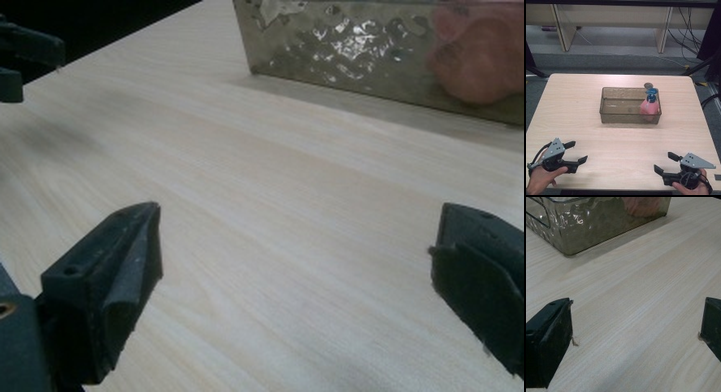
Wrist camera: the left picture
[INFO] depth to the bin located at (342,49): 28.2 cm
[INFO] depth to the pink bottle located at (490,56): 21.4 cm
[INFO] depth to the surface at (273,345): 16.0 cm
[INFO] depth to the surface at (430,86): 25.2 cm
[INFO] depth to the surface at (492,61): 21.5 cm
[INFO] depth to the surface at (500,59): 21.1 cm
